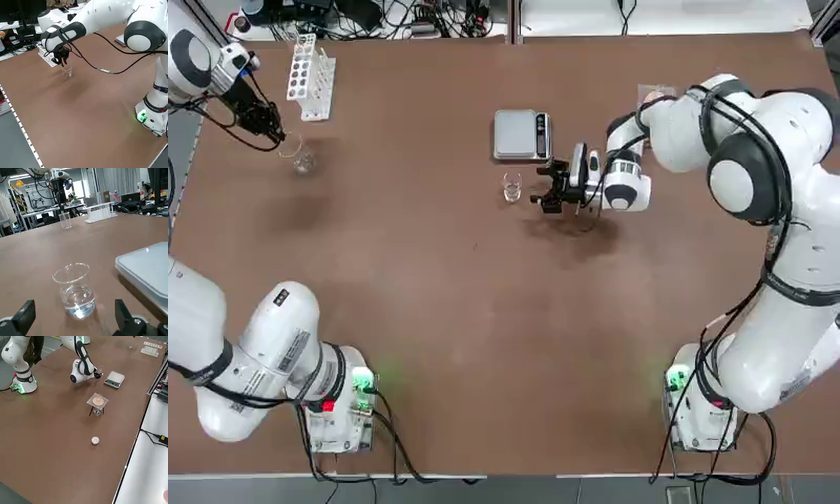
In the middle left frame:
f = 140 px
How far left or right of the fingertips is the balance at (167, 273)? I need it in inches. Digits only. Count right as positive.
5
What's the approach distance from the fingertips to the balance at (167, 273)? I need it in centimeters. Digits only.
6
